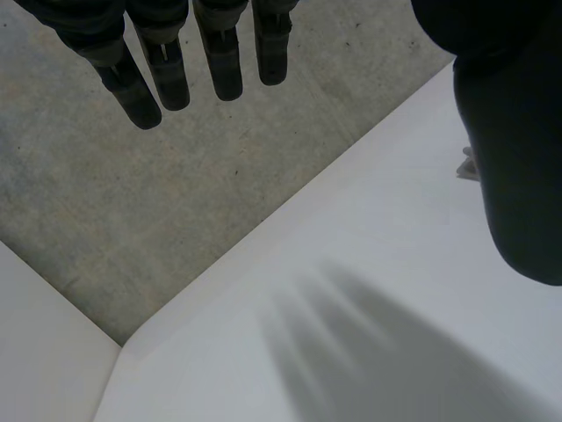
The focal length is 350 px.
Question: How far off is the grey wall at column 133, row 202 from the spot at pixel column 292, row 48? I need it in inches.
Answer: Around 15.2 in.

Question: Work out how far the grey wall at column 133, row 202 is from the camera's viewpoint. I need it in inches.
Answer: Around 23.0 in.

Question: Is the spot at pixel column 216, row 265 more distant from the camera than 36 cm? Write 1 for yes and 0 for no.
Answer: 1

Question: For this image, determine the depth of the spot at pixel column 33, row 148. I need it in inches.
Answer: Somewhere near 21.2 in.

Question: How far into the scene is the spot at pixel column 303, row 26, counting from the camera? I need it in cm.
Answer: The depth is 60.5 cm.

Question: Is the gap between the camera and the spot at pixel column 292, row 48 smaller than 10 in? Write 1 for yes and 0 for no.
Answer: 0

